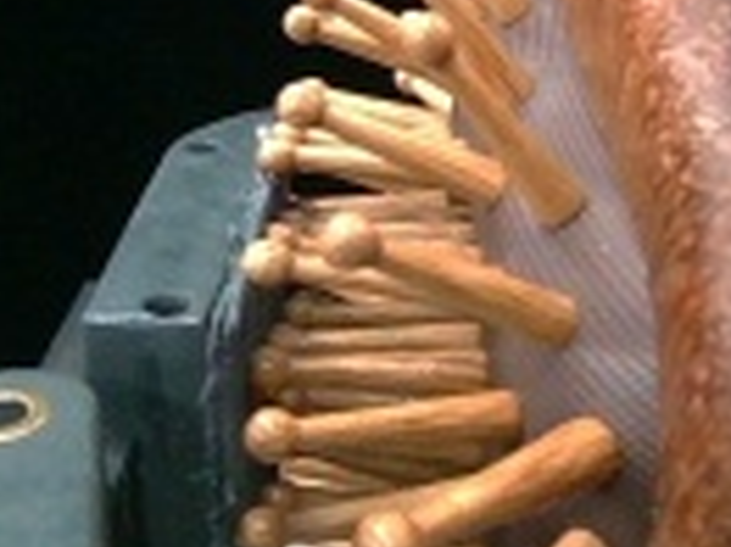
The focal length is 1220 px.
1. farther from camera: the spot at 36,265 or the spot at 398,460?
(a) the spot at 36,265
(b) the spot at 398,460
a
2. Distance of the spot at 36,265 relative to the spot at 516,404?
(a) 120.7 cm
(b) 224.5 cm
a
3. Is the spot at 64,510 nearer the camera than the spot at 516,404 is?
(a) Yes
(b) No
a
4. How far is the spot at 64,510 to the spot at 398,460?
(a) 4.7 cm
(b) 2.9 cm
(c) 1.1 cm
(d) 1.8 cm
b
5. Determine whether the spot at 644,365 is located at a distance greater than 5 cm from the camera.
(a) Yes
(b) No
a
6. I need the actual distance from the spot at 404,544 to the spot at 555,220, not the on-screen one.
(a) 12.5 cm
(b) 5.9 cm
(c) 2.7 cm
c
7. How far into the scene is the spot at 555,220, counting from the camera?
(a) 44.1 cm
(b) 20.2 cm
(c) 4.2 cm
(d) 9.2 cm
d
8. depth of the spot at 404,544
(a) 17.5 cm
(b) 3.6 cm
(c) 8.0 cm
c
